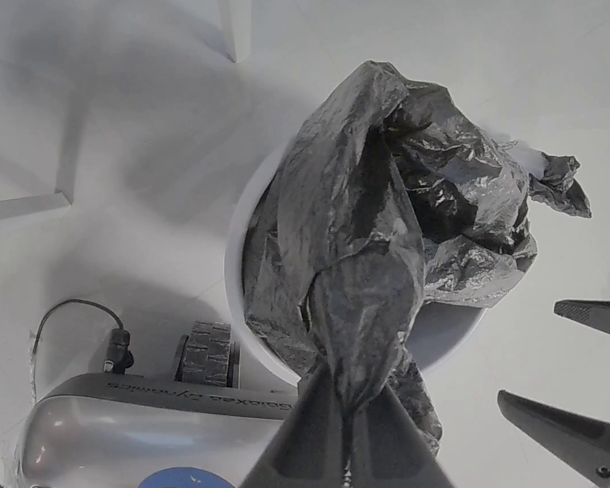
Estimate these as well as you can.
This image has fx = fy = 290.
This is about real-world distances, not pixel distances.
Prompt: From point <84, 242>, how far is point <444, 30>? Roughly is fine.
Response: 66 cm

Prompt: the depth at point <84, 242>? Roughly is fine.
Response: 38 cm

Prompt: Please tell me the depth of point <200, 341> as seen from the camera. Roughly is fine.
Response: 35 cm

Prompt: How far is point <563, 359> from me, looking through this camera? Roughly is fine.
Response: 66 cm

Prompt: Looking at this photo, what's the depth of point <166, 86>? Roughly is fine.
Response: 35 cm

